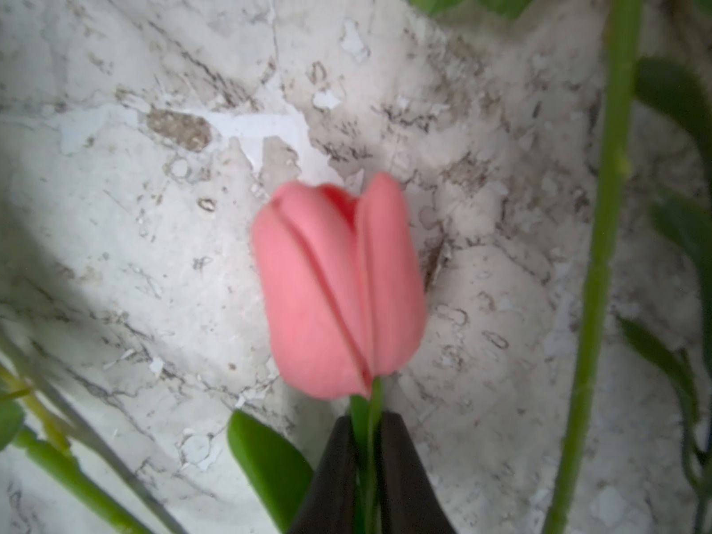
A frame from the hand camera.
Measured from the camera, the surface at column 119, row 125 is eighty-three millimetres away.
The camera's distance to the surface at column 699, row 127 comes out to eighty millimetres.
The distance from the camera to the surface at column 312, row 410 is ninety-seven millimetres.
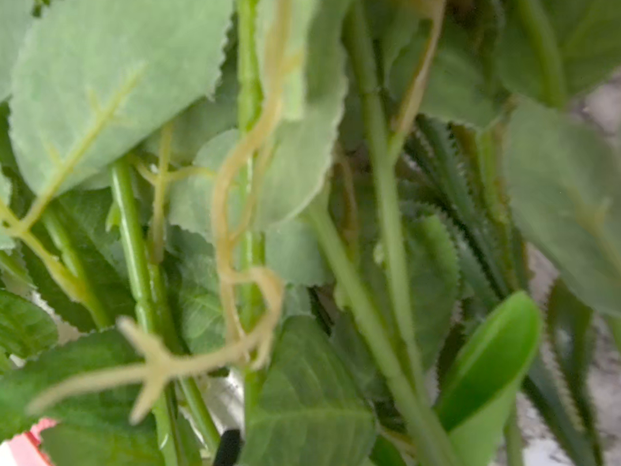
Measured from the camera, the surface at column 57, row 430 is eighty-two millimetres away.
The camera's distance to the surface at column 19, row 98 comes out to sixty-five millimetres.
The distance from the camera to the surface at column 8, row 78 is sixty-six millimetres.
